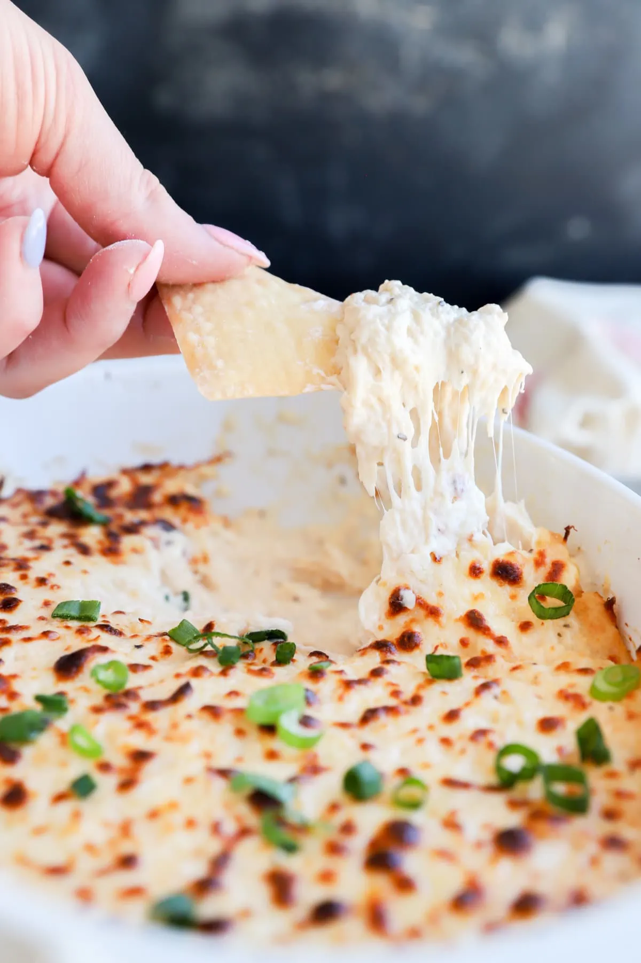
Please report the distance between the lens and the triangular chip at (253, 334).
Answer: about 33.6 centimetres
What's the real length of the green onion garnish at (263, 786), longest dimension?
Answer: about 1.2 centimetres
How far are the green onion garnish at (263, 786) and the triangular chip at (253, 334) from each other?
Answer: about 11.8 centimetres
